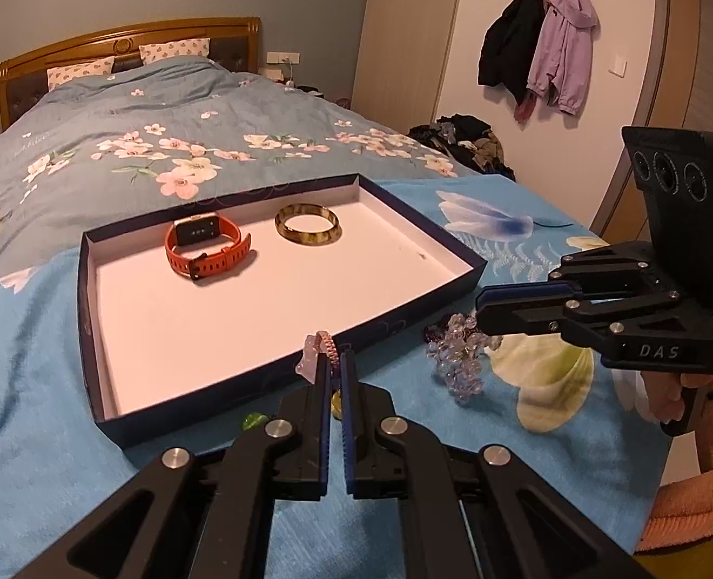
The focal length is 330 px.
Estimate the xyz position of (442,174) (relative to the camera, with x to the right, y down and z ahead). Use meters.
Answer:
(0.211, -0.276, 0.755)

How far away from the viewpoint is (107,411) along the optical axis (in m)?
0.130

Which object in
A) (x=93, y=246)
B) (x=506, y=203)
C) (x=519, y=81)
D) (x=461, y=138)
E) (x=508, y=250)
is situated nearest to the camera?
(x=93, y=246)

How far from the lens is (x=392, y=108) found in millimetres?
2134

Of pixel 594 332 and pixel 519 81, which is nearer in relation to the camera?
pixel 594 332

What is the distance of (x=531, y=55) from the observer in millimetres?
1122

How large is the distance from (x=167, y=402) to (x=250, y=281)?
0.130 meters

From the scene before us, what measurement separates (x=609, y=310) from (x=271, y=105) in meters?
1.255

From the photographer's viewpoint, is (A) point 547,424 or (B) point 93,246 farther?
(B) point 93,246

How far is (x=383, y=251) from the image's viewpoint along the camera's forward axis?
30.8cm

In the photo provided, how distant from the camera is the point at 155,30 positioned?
124.8 centimetres

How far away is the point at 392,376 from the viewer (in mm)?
207

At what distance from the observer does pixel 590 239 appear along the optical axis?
1.449ft

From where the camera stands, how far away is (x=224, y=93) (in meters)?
1.254

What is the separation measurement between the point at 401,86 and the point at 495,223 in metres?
2.081

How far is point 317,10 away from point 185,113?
1.691 meters

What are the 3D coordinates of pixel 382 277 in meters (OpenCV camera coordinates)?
(0.022, -0.010, 0.280)

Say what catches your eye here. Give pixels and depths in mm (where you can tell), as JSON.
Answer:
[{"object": "tray", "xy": [199, 403], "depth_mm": 146}, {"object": "pink braided bracelet", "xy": [324, 345]}]
